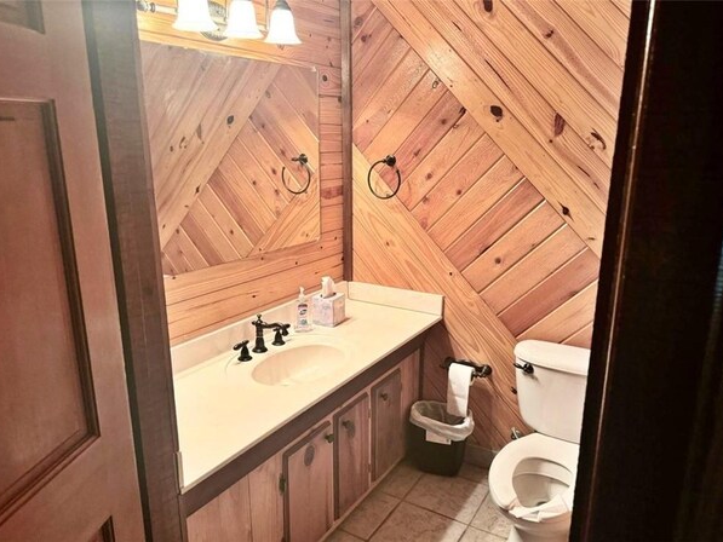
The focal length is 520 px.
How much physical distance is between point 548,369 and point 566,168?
83cm

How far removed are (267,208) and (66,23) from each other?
1571 millimetres

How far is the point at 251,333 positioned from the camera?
2.21m

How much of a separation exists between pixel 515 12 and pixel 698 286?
2.05 meters

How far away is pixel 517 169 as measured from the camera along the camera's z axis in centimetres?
225

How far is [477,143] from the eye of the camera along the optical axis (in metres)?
2.31

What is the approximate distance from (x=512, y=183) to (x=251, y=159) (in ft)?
3.71

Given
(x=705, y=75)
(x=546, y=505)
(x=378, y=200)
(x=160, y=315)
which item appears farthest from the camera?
(x=378, y=200)

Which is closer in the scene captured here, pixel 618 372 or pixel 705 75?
pixel 705 75

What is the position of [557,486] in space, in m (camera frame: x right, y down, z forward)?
(0.79, 0.87, 2.10)

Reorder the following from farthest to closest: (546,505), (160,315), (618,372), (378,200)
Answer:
1. (378,200)
2. (546,505)
3. (160,315)
4. (618,372)

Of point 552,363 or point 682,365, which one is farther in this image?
point 552,363

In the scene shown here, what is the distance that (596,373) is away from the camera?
18.8 inches

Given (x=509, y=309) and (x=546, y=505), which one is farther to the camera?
(x=509, y=309)

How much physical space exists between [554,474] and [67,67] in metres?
2.11

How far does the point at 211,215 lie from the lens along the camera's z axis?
200cm

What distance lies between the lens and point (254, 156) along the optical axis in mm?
2185

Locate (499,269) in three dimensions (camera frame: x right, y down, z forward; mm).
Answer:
(631, -8, 2385)

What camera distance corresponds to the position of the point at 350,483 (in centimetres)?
216

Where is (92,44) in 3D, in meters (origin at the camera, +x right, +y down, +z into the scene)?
(-0.41, -0.35, 0.79)

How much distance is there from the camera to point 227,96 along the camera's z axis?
2019 mm

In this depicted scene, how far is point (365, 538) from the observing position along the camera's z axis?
2.17 metres

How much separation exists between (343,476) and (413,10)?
6.70 feet
